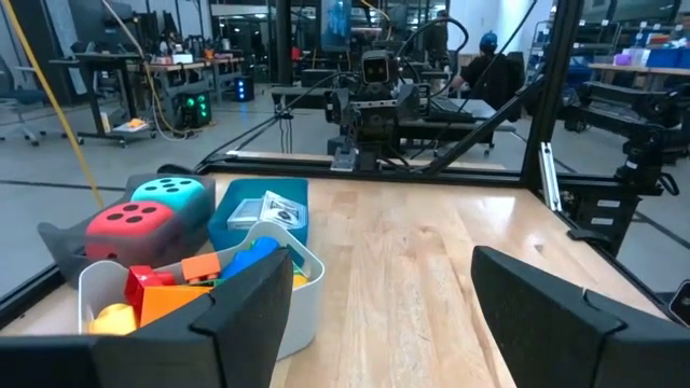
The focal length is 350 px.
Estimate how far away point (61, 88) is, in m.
3.674
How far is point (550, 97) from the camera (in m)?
0.691
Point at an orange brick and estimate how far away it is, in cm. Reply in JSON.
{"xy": [199, 265], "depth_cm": 33.4}
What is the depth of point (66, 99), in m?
3.715
